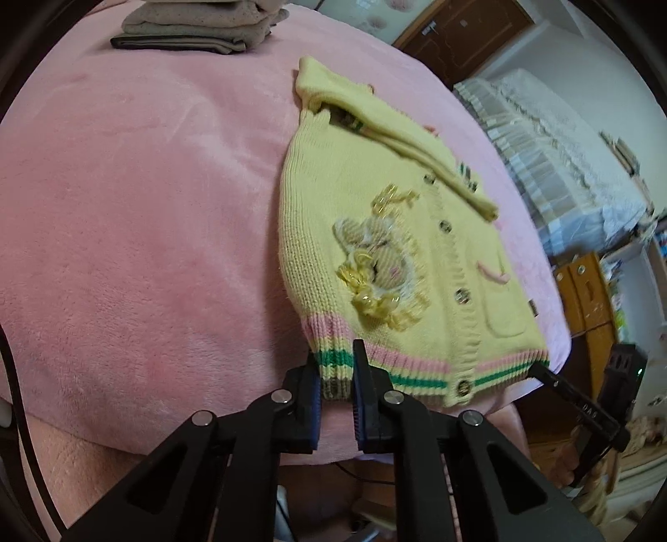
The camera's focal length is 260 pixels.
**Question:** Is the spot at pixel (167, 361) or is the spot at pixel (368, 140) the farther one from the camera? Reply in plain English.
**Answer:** I think the spot at pixel (368, 140).

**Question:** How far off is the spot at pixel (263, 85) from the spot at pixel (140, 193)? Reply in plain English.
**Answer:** 190 mm or so.

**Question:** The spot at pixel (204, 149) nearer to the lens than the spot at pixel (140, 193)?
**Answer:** No.

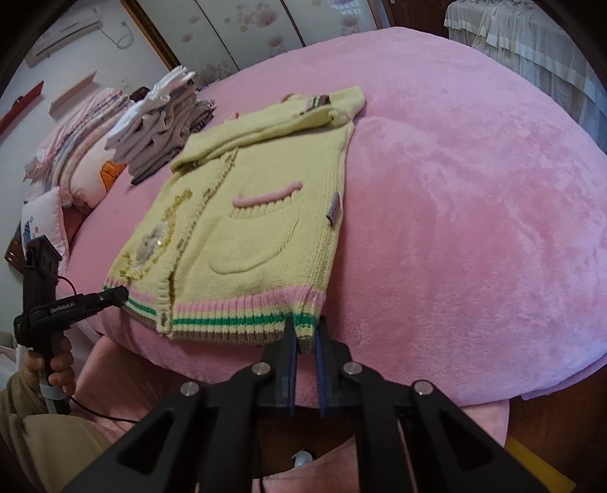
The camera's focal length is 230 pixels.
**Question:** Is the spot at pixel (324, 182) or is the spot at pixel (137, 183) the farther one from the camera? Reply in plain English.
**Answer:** I think the spot at pixel (137, 183).

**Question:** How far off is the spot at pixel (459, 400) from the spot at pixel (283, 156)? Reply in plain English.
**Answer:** 261 mm or so.

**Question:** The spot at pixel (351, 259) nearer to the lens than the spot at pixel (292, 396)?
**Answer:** No.

